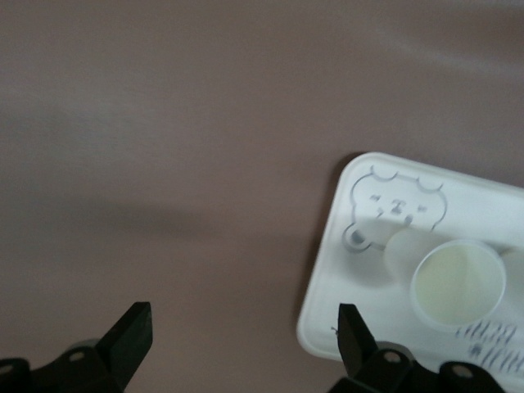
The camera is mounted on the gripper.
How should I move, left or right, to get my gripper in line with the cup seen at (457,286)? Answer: right
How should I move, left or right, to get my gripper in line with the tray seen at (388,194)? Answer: right
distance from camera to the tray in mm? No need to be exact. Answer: 323
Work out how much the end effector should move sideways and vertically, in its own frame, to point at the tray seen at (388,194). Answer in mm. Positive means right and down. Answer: [136, -54]
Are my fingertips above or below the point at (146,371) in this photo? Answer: above
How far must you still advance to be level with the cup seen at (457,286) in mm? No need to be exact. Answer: 94
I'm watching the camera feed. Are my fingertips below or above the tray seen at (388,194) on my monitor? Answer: below
